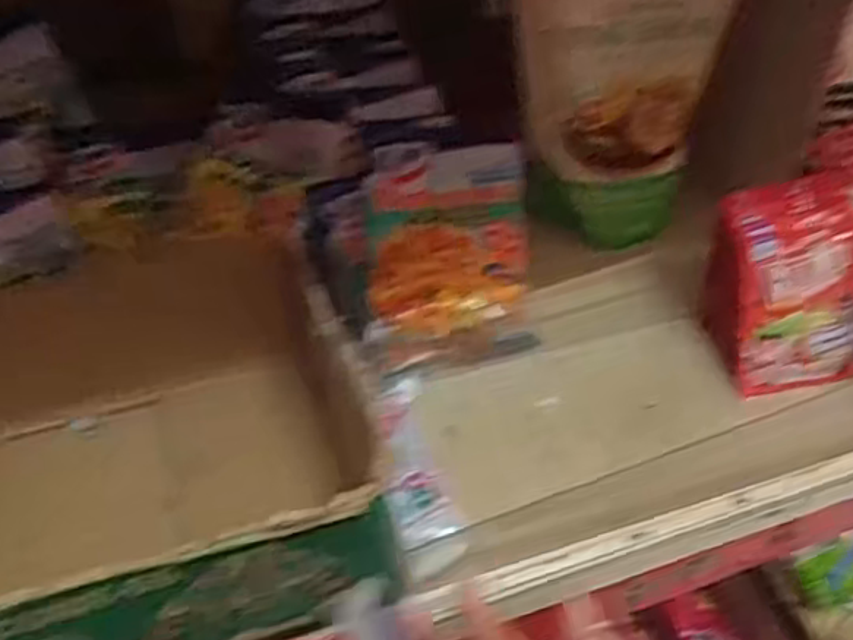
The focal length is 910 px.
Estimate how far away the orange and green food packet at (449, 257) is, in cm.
53.7
